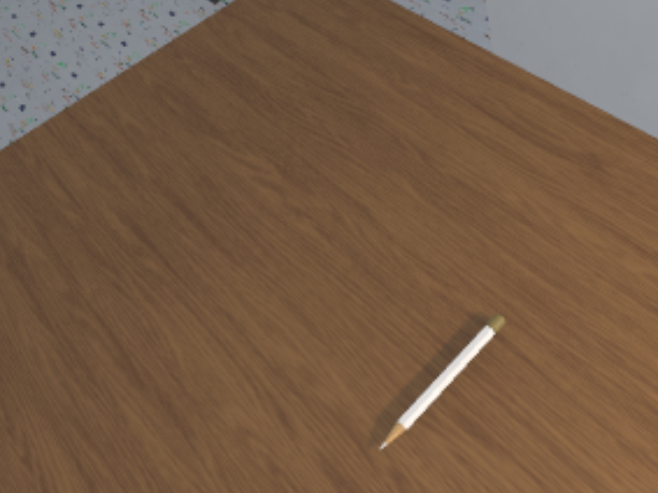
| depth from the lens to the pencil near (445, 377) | 0.41 m |
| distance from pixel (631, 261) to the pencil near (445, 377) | 0.15 m |
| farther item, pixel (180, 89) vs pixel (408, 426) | Pixel (180, 89) |
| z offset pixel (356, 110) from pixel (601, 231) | 0.16 m |
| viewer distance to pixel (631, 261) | 0.43 m |
